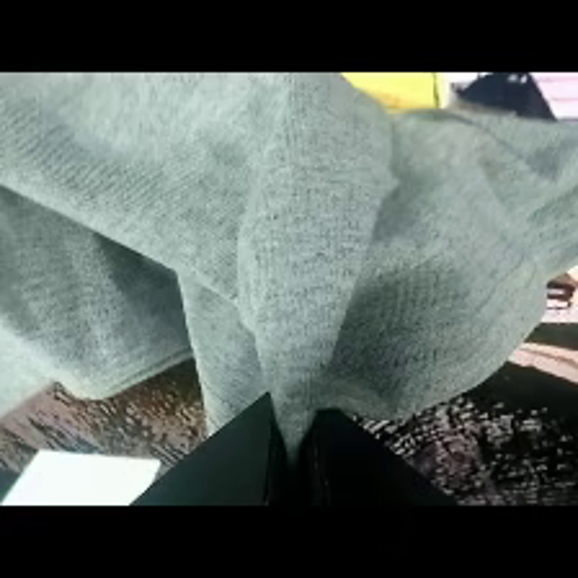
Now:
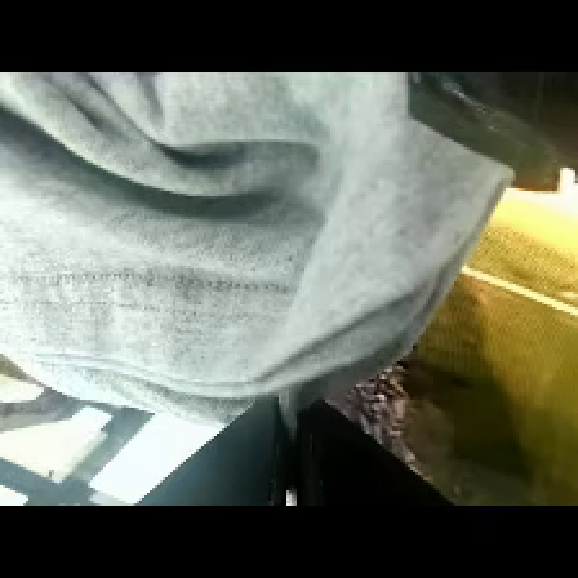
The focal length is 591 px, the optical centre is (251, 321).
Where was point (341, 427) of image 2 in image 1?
on the gripper
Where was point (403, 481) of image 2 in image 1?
on the gripper
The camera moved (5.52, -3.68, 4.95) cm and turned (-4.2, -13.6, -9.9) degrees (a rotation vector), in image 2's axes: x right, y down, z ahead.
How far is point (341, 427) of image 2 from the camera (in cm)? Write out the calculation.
Same point in image 1: it moves with the camera, so can't triangulate
Depth ≈ 13.4 cm
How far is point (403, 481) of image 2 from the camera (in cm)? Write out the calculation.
Same point in image 1: it moves with the camera, so can't triangulate
Depth ≈ 10.7 cm
